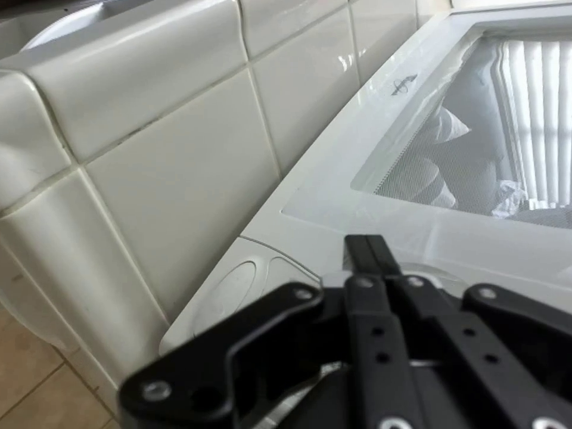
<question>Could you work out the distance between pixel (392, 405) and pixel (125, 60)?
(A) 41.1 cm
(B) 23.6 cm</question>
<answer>B</answer>
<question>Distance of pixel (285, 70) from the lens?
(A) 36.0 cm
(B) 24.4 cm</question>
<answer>A</answer>
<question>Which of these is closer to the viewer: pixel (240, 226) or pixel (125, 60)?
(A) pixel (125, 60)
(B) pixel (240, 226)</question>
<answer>A</answer>
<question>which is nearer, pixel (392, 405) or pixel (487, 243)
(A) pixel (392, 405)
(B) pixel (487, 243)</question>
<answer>A</answer>
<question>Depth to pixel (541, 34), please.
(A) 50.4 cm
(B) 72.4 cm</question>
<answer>A</answer>
